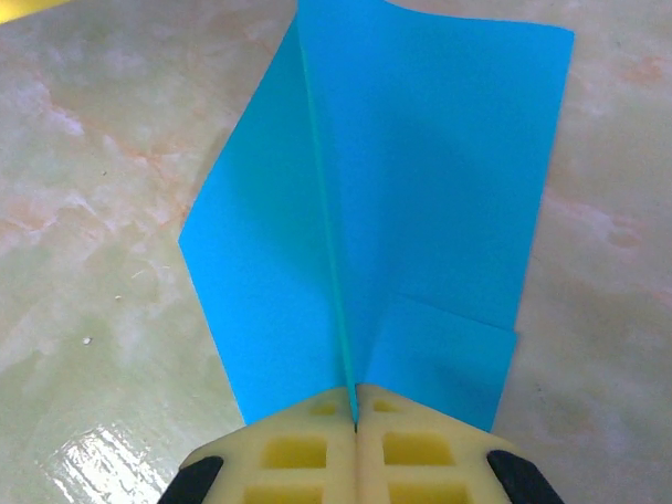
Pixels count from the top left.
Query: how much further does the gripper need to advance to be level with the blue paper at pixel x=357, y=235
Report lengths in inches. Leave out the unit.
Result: 1.6
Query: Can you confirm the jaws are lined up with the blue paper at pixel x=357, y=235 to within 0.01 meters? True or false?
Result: false
